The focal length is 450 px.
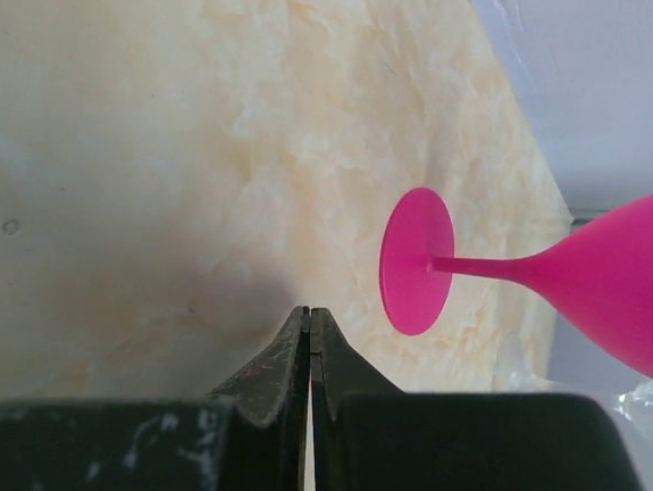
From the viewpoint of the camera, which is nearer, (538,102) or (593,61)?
(593,61)

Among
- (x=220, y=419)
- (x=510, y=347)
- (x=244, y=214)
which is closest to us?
(x=220, y=419)

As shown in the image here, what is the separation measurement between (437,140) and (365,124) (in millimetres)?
66

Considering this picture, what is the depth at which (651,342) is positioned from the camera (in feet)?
0.466

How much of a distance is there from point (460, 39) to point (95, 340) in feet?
0.762

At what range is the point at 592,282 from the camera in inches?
6.20

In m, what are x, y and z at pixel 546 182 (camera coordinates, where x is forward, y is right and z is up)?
(0.404, 0.200, 0.057)

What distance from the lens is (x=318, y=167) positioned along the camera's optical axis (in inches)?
6.32

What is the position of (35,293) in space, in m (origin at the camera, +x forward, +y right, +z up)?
(0.093, -0.062, -0.010)

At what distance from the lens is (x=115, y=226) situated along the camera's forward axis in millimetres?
105

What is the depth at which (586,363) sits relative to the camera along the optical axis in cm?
48.6

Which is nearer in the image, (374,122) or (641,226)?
(641,226)

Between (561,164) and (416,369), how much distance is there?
30.7cm

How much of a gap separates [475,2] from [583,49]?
0.093m

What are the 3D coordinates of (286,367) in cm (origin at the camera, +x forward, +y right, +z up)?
(9.3, -0.8, -2.6)

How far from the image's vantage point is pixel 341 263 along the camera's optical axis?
0.175m

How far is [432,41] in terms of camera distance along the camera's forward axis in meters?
0.219

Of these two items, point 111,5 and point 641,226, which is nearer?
point 111,5

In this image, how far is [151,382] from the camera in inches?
4.54

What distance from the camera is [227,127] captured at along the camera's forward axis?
0.129 meters

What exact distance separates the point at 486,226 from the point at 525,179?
0.286ft

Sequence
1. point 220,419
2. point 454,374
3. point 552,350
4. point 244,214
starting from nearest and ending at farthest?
point 220,419
point 244,214
point 454,374
point 552,350

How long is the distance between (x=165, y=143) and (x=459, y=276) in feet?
0.651
